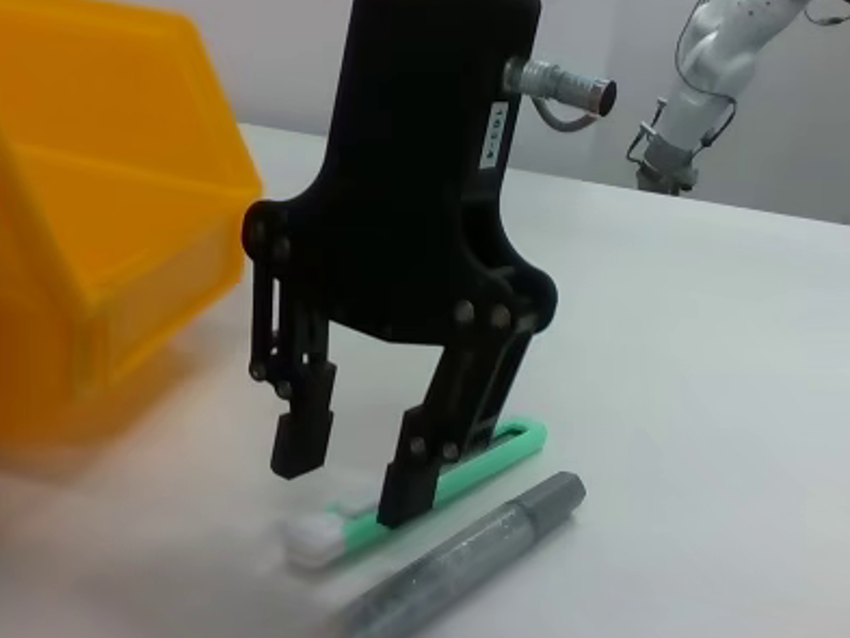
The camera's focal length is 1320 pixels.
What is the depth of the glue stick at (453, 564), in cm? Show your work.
Real span ≈ 1.6 cm
Edges: (441, 545), (474, 594)
Apparent span = √((474 - 441)² + (594 - 545)²) = 59 px
Distance from the camera = focal length × real span / apparent span = 1320 × 1.6 / 59 = 35.8 cm
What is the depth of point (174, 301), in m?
0.442
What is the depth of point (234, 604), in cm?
35.5
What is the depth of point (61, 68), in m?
0.497
